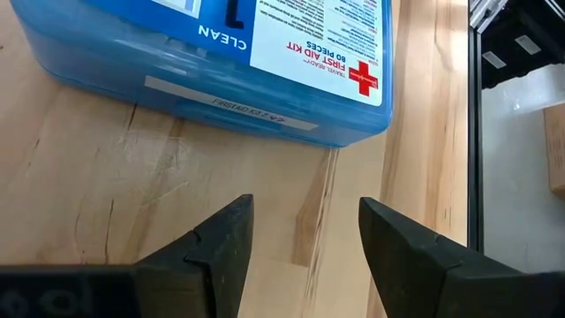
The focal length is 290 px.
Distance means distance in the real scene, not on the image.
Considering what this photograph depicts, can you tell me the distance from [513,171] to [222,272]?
2.48 metres

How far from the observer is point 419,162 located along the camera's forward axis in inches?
8.35

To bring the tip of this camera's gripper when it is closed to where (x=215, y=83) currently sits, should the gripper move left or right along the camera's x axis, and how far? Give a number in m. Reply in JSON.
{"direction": "left", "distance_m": 0.036}

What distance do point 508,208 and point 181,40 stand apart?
2302 millimetres

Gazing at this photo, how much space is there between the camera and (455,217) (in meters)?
0.22

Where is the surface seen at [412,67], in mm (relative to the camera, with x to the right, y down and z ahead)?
(104, -76, 231)

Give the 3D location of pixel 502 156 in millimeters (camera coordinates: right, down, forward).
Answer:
(1501, -31, 1946)

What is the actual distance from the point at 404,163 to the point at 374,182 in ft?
0.11

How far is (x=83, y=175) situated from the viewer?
0.11 meters

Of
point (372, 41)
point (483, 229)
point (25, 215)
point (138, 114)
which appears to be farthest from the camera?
point (483, 229)

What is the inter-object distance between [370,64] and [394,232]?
0.310ft

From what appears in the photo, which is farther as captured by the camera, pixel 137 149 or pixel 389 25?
pixel 389 25

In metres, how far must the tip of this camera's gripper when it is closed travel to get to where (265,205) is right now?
0.04

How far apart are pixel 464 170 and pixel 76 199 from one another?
0.27 meters

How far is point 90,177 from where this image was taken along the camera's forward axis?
11.4 centimetres

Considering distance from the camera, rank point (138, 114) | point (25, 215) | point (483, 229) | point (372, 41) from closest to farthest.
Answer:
point (25, 215) → point (138, 114) → point (372, 41) → point (483, 229)

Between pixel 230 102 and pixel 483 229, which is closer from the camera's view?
pixel 230 102

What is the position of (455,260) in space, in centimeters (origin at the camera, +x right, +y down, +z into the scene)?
(3.7, 2.2, 6.2)

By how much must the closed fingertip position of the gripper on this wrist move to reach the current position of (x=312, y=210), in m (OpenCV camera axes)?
(0.006, 0.009, 0.051)

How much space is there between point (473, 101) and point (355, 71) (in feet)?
0.63

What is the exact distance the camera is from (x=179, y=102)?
11.8cm

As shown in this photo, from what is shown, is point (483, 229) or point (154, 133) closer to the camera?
point (154, 133)

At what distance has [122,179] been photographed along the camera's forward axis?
11.9cm

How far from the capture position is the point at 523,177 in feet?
6.57

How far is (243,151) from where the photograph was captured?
14.7cm

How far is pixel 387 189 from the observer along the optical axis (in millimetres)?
191

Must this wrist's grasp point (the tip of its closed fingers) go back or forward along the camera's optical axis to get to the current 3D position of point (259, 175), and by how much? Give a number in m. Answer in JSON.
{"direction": "forward", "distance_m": 0.040}
